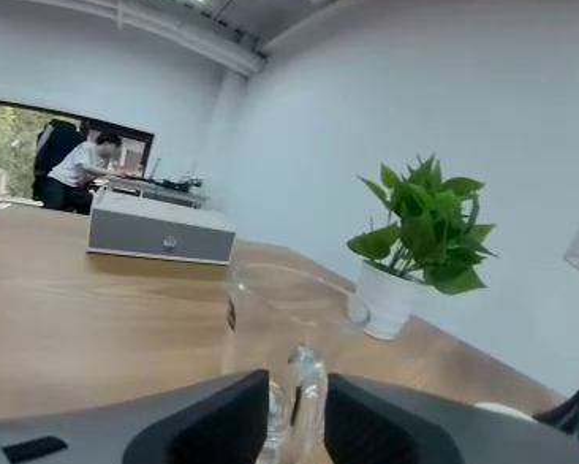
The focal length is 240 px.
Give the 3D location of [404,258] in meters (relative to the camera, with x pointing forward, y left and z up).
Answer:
(0.333, -0.169, -0.038)

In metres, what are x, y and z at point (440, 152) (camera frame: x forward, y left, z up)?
(0.959, -0.671, 0.365)

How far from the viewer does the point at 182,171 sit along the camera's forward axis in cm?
333.0

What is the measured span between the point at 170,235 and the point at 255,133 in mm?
2314

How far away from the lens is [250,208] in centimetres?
220.6

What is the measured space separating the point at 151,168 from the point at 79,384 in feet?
11.953

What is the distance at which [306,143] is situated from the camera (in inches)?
68.27

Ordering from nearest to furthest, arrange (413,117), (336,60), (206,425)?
1. (206,425)
2. (413,117)
3. (336,60)

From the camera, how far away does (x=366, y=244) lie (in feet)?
1.069

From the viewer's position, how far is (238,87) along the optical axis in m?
3.020

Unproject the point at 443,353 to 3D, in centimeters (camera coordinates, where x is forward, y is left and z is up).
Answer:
(32.0, -25.3, -19.2)

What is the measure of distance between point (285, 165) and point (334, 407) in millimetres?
1901

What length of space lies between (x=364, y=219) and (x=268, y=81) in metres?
2.131

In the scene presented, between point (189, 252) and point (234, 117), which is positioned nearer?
point (189, 252)

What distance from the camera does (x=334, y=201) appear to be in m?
1.425

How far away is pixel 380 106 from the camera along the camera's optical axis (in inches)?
49.15

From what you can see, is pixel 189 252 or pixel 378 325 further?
pixel 189 252

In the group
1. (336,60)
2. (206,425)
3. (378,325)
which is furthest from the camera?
(336,60)

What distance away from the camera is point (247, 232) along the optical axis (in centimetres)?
217.8

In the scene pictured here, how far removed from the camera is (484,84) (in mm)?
801

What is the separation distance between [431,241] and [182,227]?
0.376 metres

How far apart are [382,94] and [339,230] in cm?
83.0
